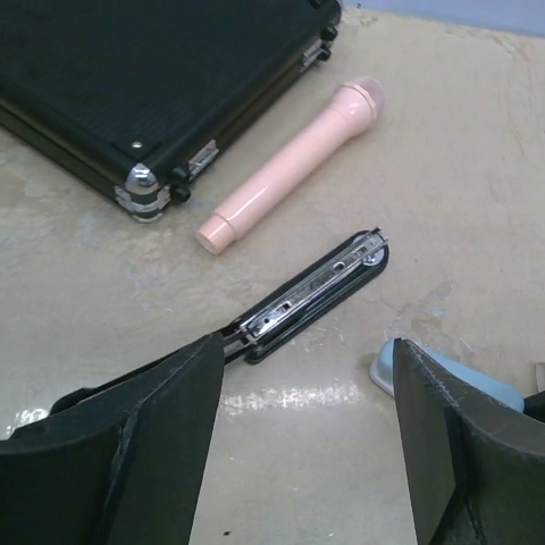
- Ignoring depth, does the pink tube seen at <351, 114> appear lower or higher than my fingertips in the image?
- higher
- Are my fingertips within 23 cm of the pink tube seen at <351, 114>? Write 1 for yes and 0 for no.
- 0
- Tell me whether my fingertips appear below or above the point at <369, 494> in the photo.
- above
